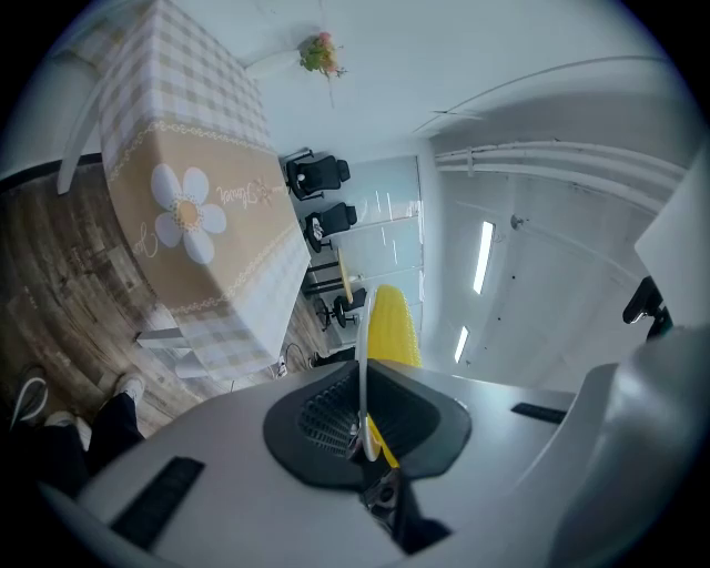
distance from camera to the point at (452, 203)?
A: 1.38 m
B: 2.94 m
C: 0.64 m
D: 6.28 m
B
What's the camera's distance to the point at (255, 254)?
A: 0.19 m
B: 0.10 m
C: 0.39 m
C
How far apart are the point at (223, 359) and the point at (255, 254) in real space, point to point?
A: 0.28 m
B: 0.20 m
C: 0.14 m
A
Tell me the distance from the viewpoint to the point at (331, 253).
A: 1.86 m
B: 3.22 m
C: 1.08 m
B
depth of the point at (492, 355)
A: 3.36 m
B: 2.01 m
A
